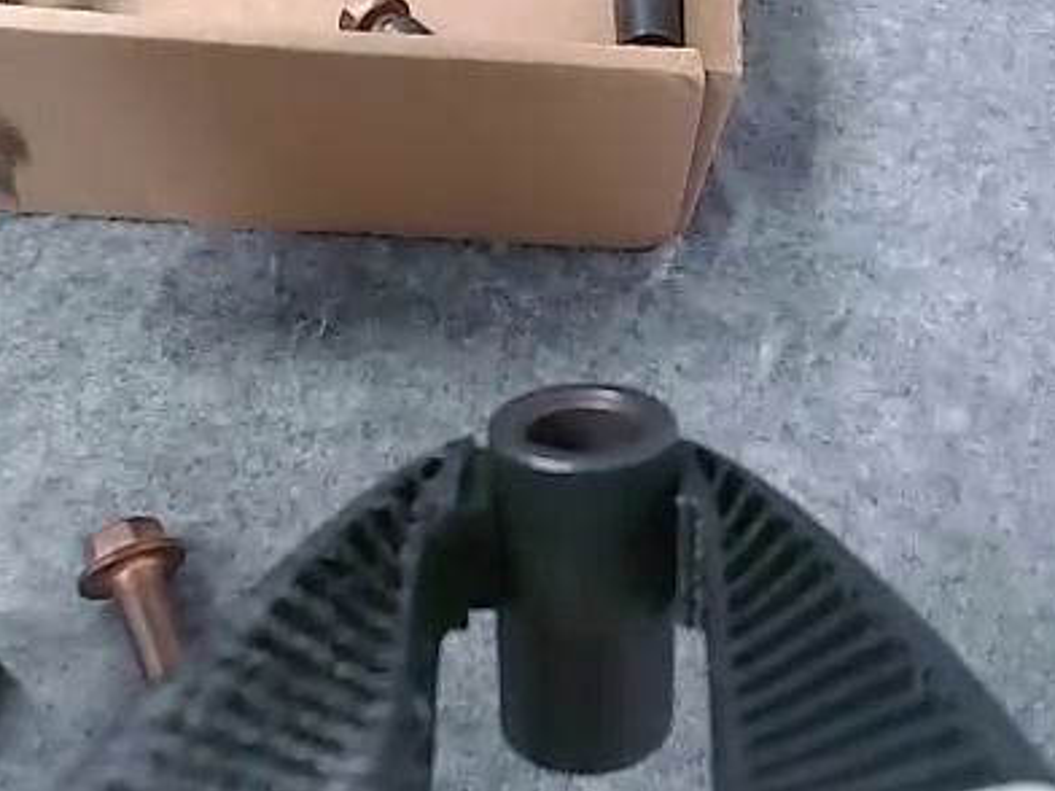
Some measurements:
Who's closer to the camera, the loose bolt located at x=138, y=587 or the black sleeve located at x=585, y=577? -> the black sleeve
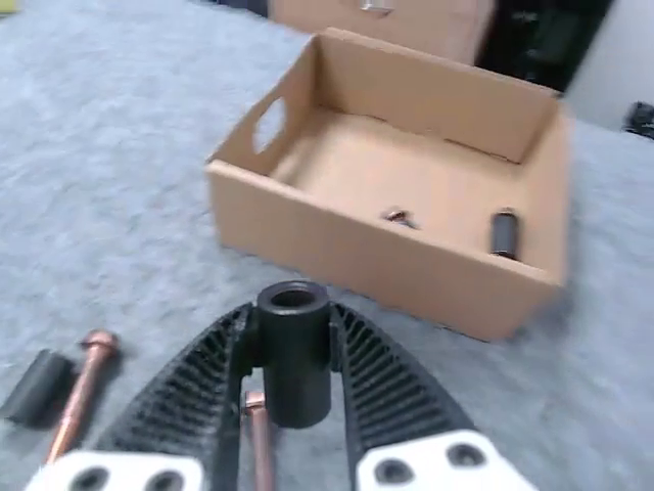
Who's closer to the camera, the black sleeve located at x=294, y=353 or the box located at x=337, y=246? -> the black sleeve
